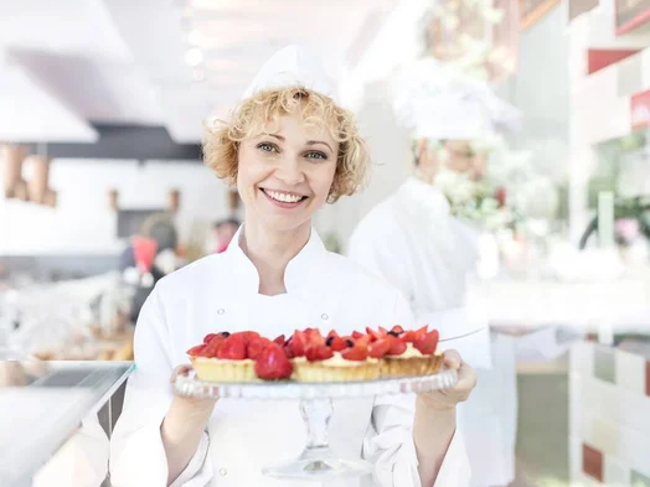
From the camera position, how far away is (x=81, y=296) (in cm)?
543

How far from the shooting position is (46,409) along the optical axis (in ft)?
4.27

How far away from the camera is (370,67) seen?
276 cm

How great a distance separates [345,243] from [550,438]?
1.00 metres

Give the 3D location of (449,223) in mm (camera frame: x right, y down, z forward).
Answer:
(347, -55, 2548)

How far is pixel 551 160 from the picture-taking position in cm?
293

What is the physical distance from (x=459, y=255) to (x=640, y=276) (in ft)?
2.10

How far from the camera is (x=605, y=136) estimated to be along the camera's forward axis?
9.33ft

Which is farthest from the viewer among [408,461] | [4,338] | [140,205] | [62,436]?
[140,205]

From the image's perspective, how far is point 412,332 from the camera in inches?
53.0

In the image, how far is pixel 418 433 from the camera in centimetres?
142

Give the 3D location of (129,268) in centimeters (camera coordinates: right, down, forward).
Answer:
(-110, 14, 515)

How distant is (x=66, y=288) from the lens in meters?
5.94

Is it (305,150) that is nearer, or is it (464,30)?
(305,150)

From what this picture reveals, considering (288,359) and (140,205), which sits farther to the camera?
(140,205)

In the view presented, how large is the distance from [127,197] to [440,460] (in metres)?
8.47

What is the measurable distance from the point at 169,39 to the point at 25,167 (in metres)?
5.95

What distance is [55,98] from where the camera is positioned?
7.91 metres

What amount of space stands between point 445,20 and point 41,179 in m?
4.82

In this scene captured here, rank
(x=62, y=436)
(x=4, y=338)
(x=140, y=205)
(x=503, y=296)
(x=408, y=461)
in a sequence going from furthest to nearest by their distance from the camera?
1. (x=140, y=205)
2. (x=4, y=338)
3. (x=503, y=296)
4. (x=408, y=461)
5. (x=62, y=436)

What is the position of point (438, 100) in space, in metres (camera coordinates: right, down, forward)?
(0.33, -0.41, 2.63)

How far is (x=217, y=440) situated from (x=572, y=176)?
180 centimetres

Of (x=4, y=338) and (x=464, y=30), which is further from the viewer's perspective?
(x=4, y=338)
